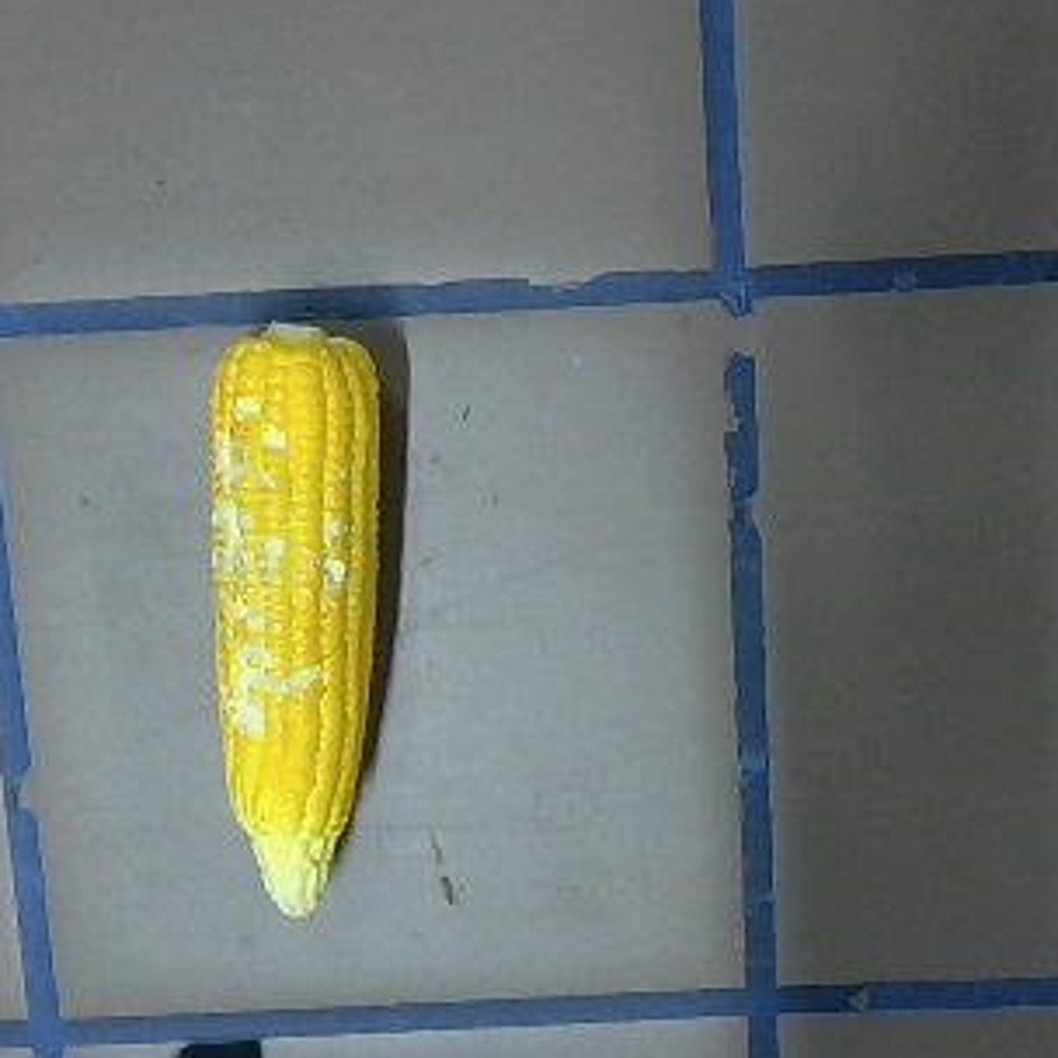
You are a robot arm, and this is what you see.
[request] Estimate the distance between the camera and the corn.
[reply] about 45.8 centimeters
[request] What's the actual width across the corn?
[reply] about 4.6 centimeters
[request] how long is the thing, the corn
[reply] about 18.1 centimeters
